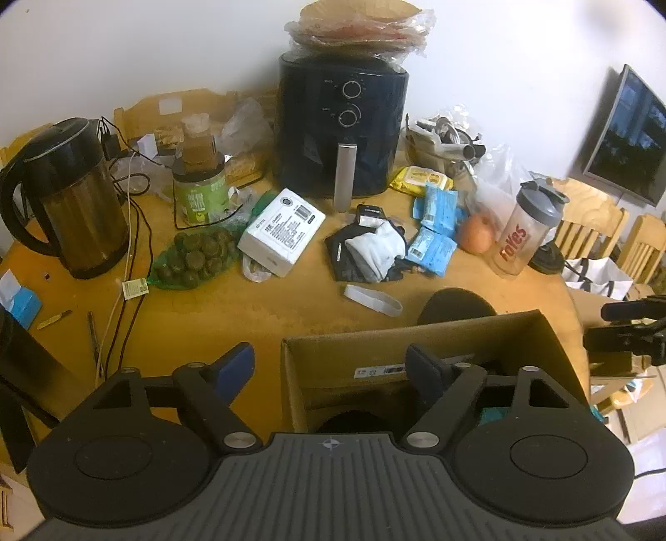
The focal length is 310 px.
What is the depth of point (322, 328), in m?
0.411
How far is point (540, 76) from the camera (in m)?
0.691
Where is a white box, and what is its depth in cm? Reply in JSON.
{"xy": [276, 239], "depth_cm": 43.1}
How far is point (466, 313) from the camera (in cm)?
39.9
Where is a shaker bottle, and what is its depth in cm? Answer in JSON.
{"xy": [540, 203], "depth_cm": 39.2}
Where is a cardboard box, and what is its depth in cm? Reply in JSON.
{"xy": [320, 367], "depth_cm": 23.9}
